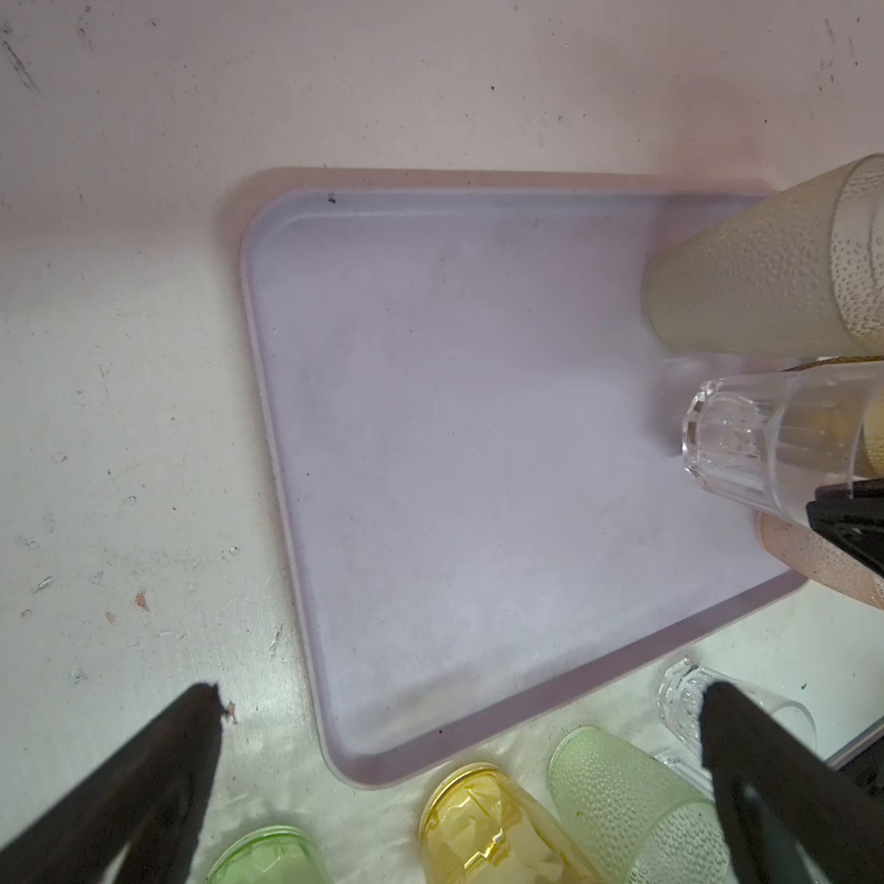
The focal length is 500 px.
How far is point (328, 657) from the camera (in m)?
0.24
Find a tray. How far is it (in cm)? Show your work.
Location: (512, 550)
Edge pixels: (491, 190), (577, 695)
Span in the image = √((577 − 491)² + (695 − 190)²) = 512 px
Actual span ≈ 27.3 cm
Depth = focal length × actual span ÷ span in the image = 500 × 27.3 ÷ 512 = 26.7 cm
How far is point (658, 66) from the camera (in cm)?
30.1
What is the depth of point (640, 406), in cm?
31.1
